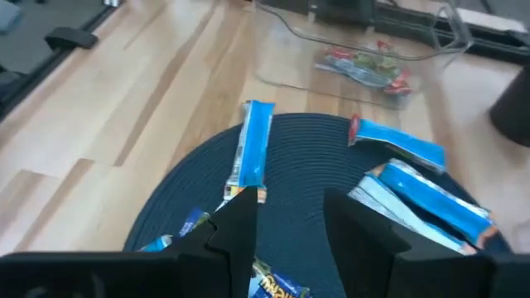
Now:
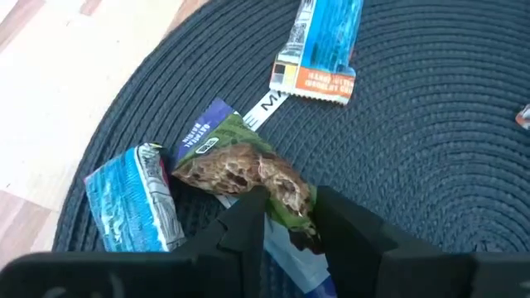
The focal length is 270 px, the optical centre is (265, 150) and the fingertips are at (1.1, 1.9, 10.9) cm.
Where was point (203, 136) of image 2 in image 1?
[189, 228]
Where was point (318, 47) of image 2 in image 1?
[246, 177]
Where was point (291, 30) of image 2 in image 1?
[232, 169]
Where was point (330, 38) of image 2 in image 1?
[251, 172]
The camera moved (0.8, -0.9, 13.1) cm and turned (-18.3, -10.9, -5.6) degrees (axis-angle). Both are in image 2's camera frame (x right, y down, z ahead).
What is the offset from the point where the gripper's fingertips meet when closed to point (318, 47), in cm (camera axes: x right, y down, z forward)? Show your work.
In image 1: (246, 177)
Lens distortion: small
Without the rotation = (246, 177) rotated by (18.3, 10.9, 5.6) degrees = (300, 90)
Parallax in y = 90 − 47 = 43 px
Pixels from centre = 90 − 150 = -60 px
Depth = (focal length × move down − pixels from centre × move ahead) / parallax = (270 × (-0.9) − (-60) × 13.1) / 43 = (-243 − (-786)) / 43 = 543 / 43 = 12.6 cm
Right of the camera = (x − centre x) × depth / focal length = (318 − 265) × 12.6 / 270 = 2.5 cm
Down from the camera = (y − centre y) × depth / focal length = (47 − 150) × 12.6 / 270 = -4.8 cm
Offset = (right, down, depth) − fingertips = (2.5, -4.8, 12.6) − (1.1, 1.9, 10.9) = (1.4, -6.7, 1.7) cm
Between the fingers? no
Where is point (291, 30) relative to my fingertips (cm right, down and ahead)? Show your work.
In image 1: (232, 169)
Lens distortion: small
Without the rotation = (232, 169) rotated by (18.3, 10.9, 5.6) degrees = (286, 80)
Parallax in y = 80 − 30 = 50 px
Pixels from centre = 80 − 150 = -70 px
Depth = (focal length × move down − pixels from centre × move ahead) / parallax = (270 × (-0.9) − (-70) × 13.1) / 50 = (-243 − (-917)) / 50 = 674 / 50 = 13.5 cm
Right of the camera = (x − centre x) × depth / focal length = (291 − 265) × 13.5 / 270 = 1.3 cm
Down from the camera = (y − centre y) × depth / focal length = (30 − 150) × 13.5 / 270 = -6.0 cm
Offset = (right, down, depth) − fingertips = (1.3, -6.0, 13.5) − (1.1, 1.9, 10.9) = (0.2, -7.9, 2.6) cm
Between the fingers? no
